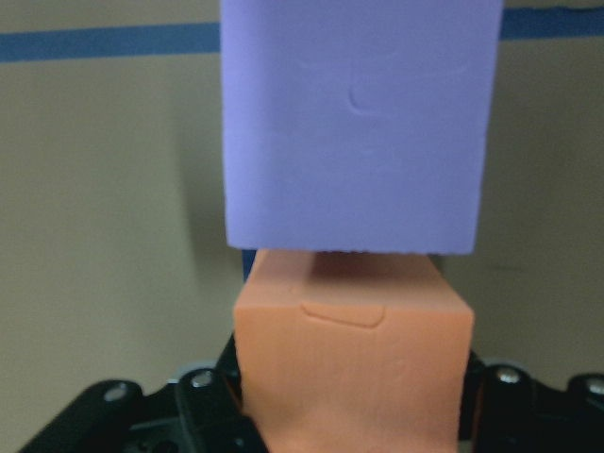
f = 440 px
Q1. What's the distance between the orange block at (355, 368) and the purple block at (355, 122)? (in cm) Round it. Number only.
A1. 6

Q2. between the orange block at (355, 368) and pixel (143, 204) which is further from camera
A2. pixel (143, 204)

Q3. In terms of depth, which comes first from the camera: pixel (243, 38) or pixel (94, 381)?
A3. pixel (243, 38)

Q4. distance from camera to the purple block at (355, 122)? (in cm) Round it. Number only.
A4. 10

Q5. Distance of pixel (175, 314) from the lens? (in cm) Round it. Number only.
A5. 18

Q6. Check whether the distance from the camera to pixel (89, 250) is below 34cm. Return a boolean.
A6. True

